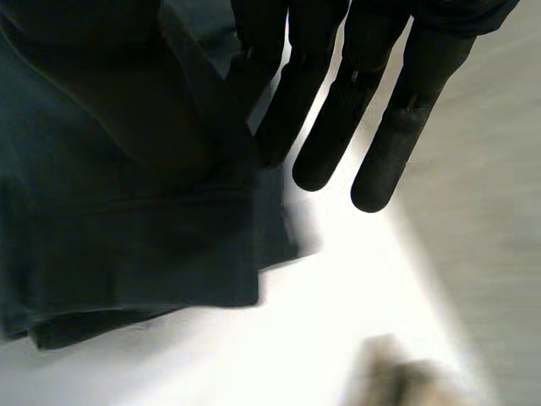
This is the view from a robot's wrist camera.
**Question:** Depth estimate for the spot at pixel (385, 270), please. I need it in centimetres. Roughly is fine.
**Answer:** Estimated at 52 centimetres.

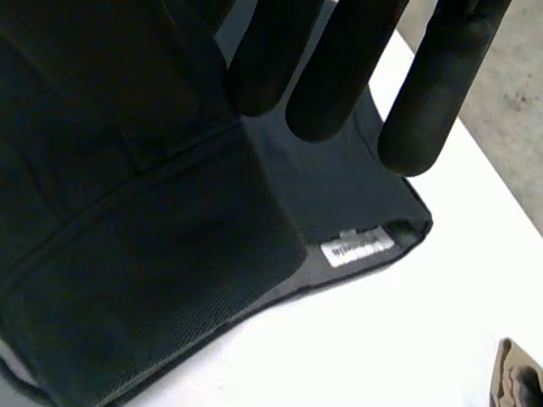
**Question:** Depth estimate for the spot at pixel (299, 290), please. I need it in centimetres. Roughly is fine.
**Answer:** Estimated at 31 centimetres.

